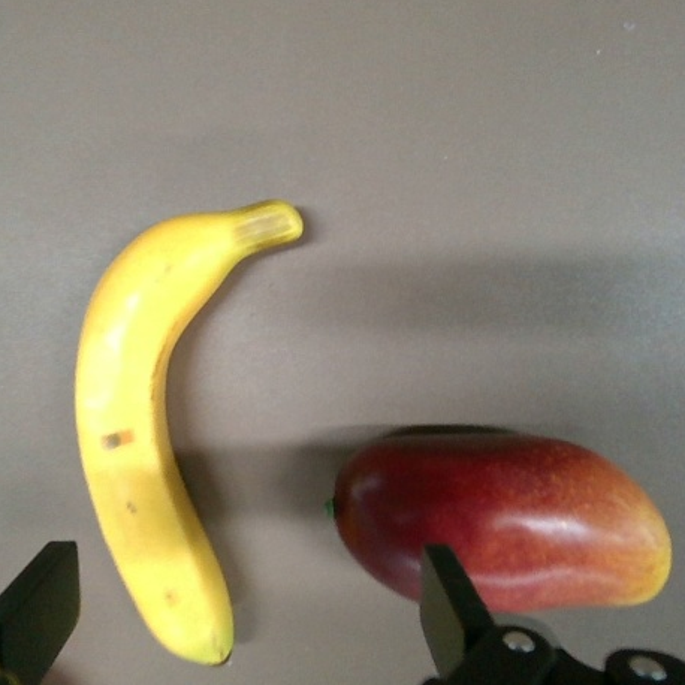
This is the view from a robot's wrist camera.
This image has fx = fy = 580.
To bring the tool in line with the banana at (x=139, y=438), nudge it left.
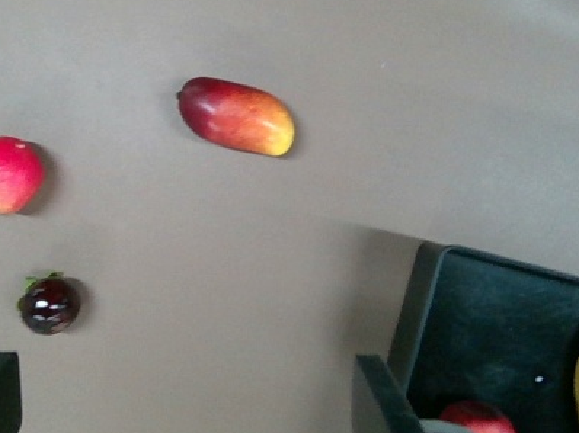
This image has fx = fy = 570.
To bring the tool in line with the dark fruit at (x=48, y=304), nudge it left.
